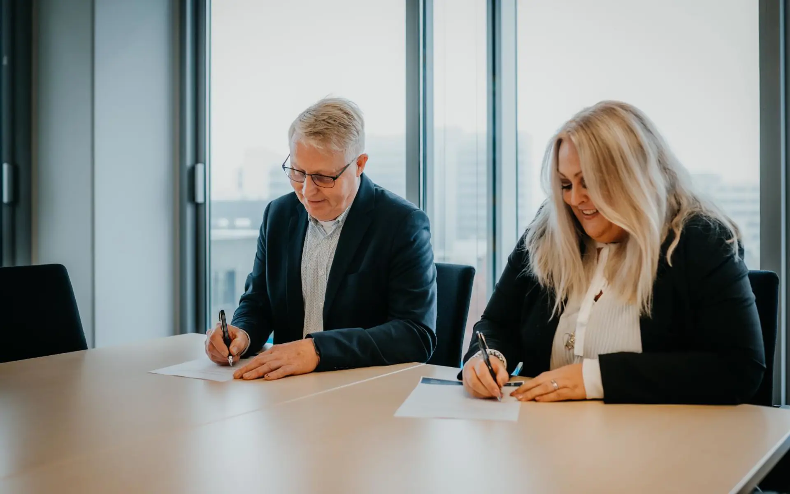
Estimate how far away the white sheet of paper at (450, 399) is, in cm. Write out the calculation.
Endpoints: (401, 403), (520, 407)
Physical size ≈ 23.8 cm
Size in the image = √((520 − 401)² + (407 − 403)²) = 119 px
Focal length ≈ 650 px
Depth = focal length × physical size ÷ size in the image = 650 × 23.8 ÷ 119 = 130.0 cm
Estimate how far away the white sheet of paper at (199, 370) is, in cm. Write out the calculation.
Endpoints: (154, 369), (233, 379)
Physical size ≈ 19.8 cm
Size in the image = √((233 − 154)² + (379 − 369)²) = 80 px
Depth = focal length × physical size ÷ size in the image = 650 × 19.8 ÷ 80 = 160.9 cm
